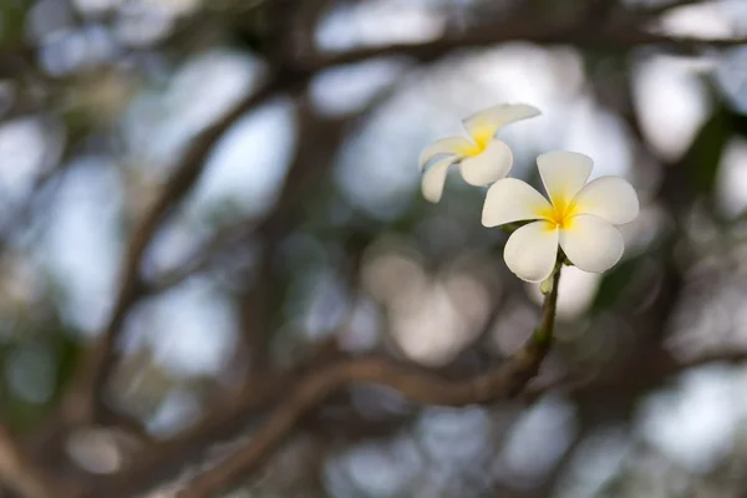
3D distance between the branch near column 137, row 252 and the flower stem near column 548, row 311: 0.535 meters
the flower stem near column 548, row 311 width estimate: 0.007 meters
deeper of the branch near column 137, row 252 and the flower stem near column 548, row 311: the branch
